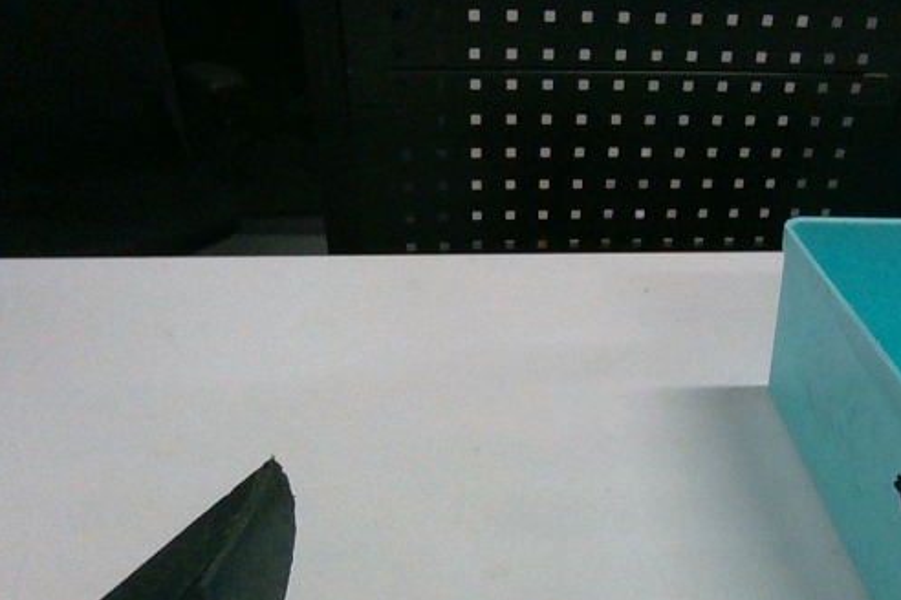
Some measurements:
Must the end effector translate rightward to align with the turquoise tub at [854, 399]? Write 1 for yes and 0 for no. 1
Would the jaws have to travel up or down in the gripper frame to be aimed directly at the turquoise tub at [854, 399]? down
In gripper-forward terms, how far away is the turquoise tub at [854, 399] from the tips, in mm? approximately 174 millimeters
